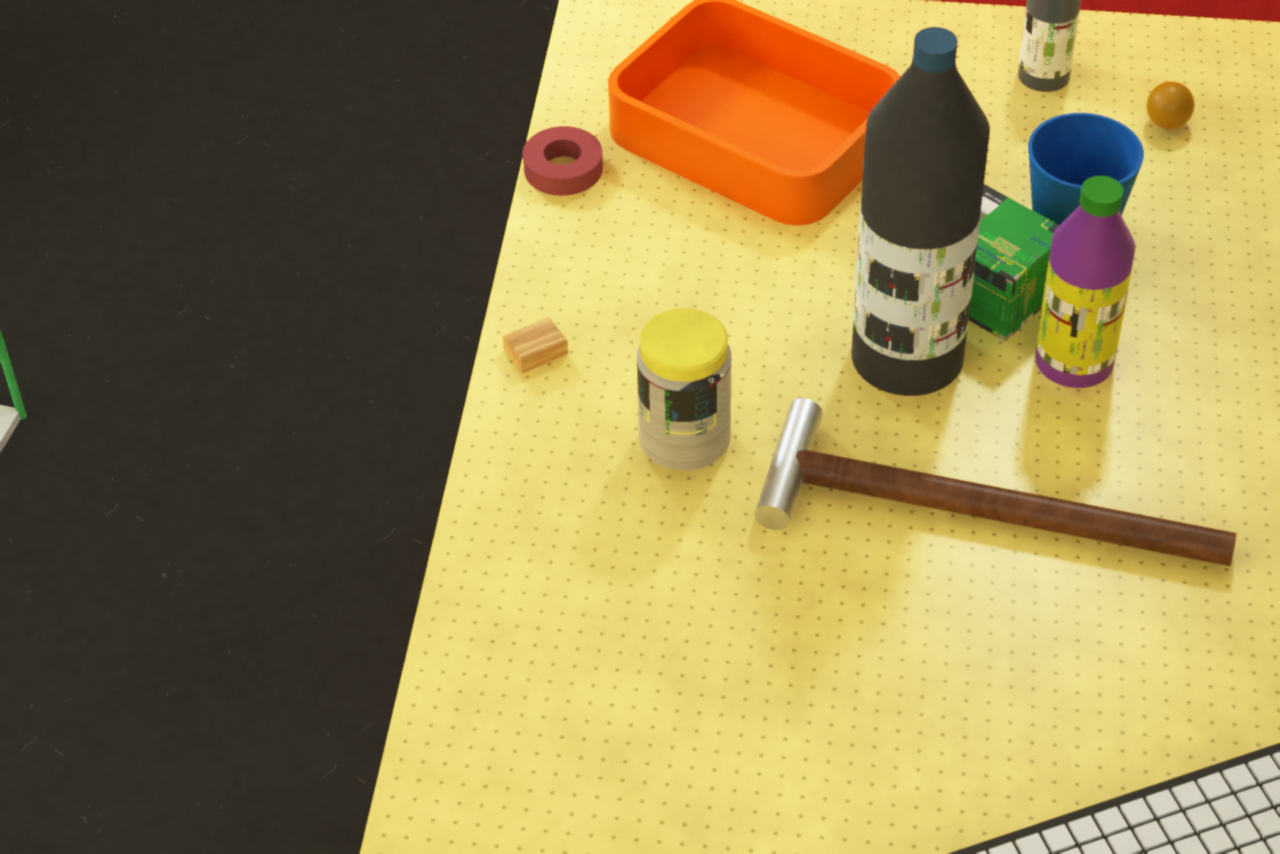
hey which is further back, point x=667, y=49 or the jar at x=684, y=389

Point x=667, y=49.

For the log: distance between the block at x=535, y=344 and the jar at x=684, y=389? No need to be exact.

Around 0.2 meters.

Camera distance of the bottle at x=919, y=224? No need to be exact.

Around 1.7 meters.

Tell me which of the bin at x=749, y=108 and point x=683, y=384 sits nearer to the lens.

Point x=683, y=384.

